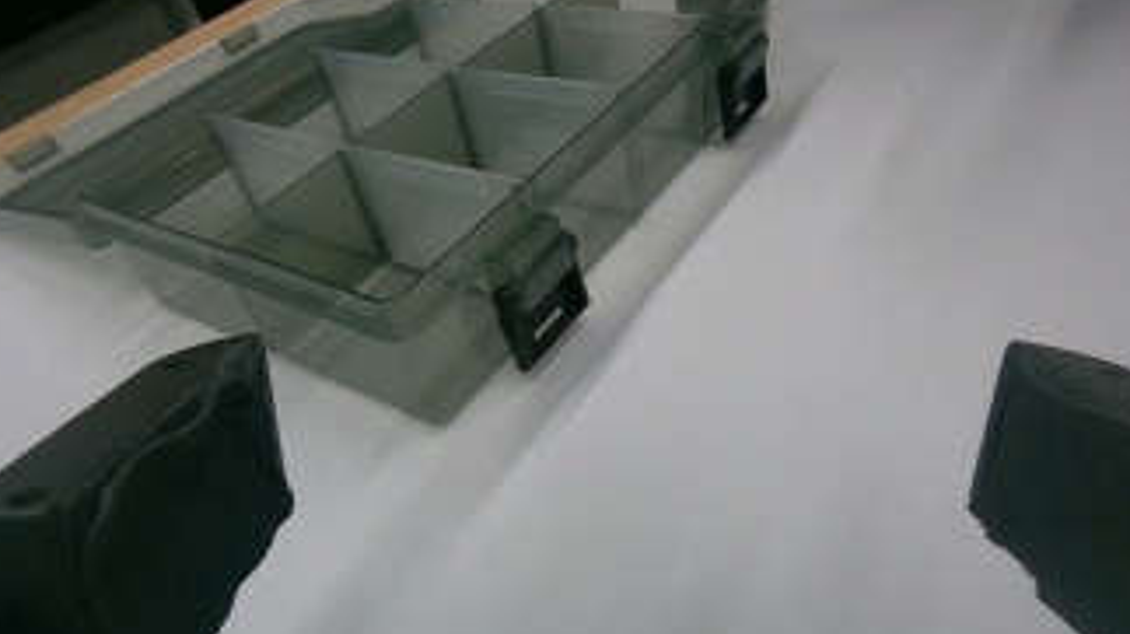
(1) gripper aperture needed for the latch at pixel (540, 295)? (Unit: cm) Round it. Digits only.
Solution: 3
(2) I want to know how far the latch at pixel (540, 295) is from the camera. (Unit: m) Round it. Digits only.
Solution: 0.18
